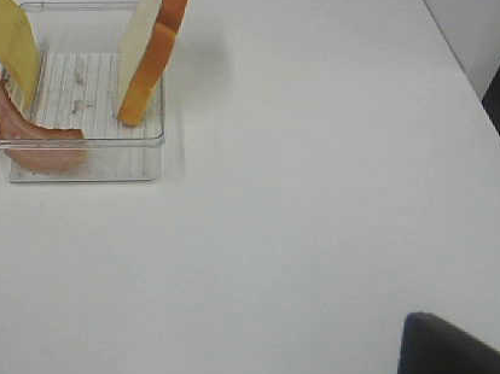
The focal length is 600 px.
is it lined up with the bacon strip within 5.1 cm or not
Return a boolean.
false
How far away from the viewer does the bacon strip sit? (in cm) Leave out the unit.
45.4
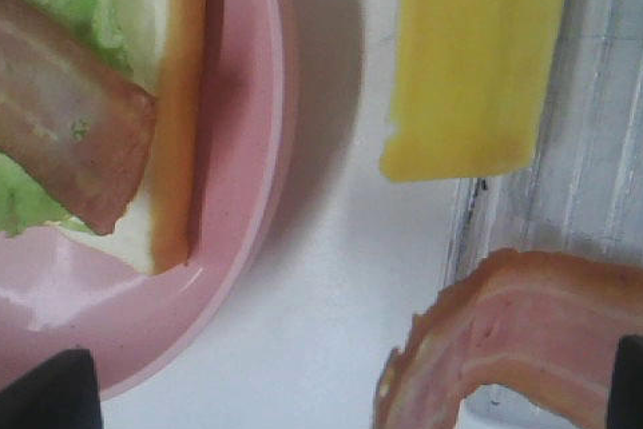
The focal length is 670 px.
How far away from the viewer does the bacon strip at x=536, y=322 sit? (in cm) Leave out the unit.
17.3
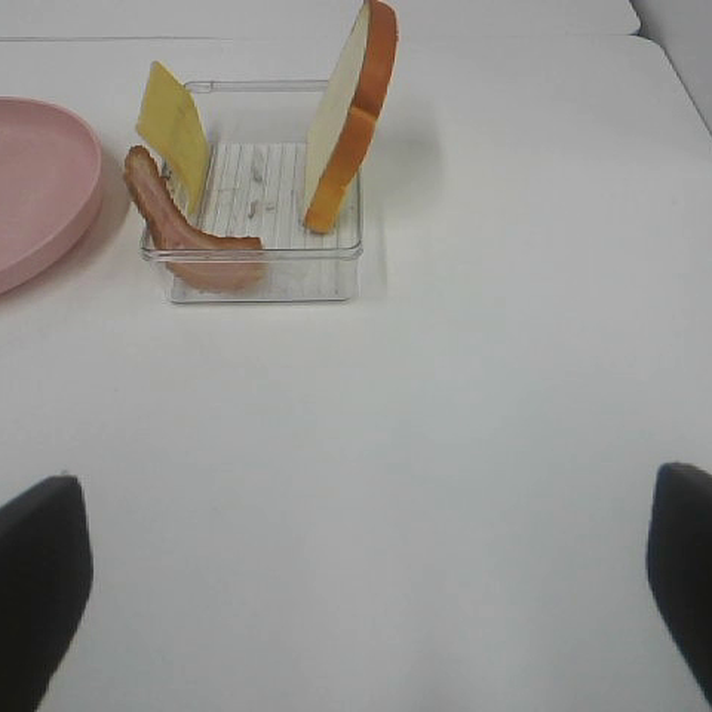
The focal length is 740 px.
How far away from the viewer does the bacon strip sit? (in cm) Leave out the unit.
45.4
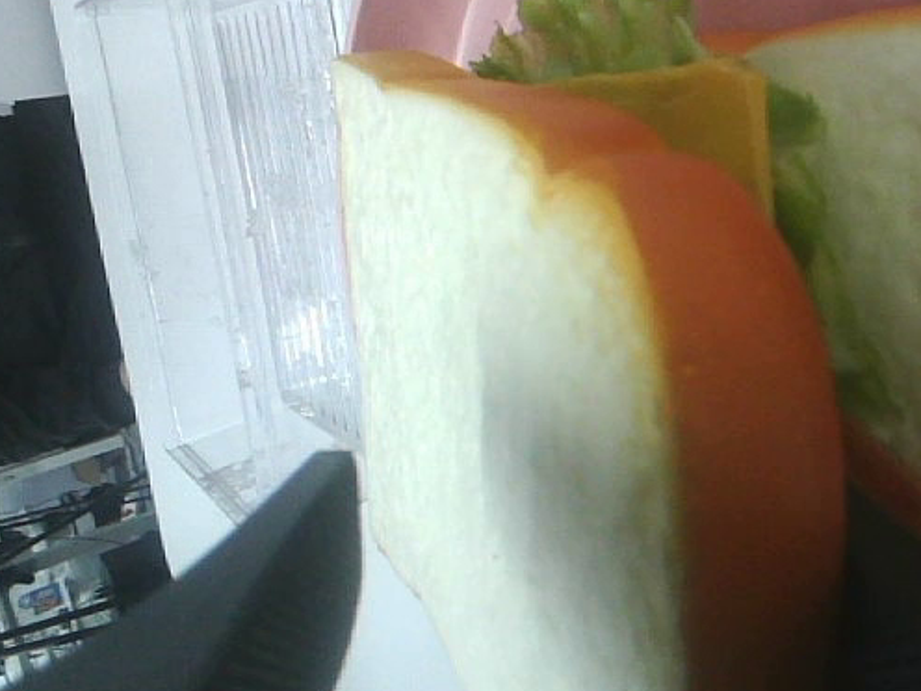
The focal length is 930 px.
How far away from the viewer does the bread slice at x=602, y=424 sit? (in cm) Leave out the unit.
9.0
